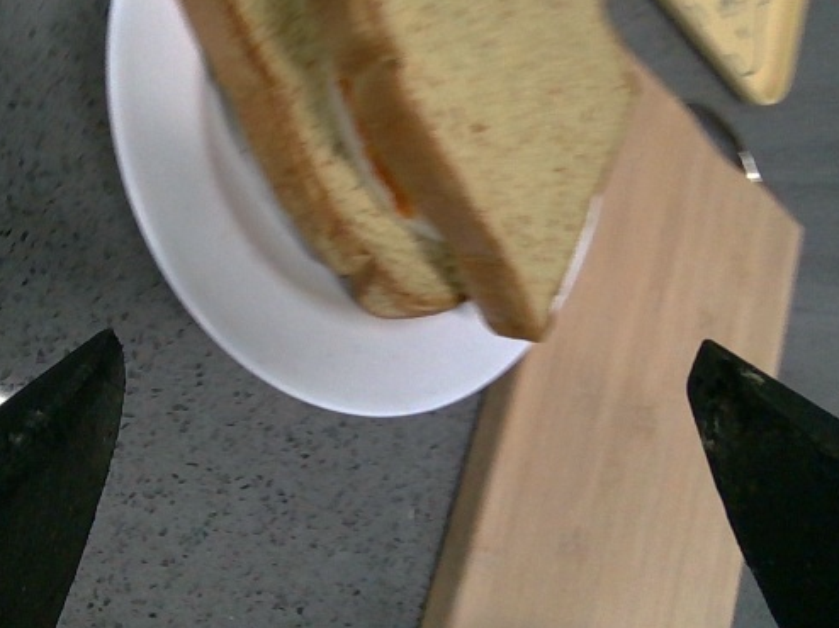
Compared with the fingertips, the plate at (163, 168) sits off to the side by 5 cm left.
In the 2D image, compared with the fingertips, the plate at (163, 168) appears higher.
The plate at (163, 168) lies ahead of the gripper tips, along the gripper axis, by 8 cm.
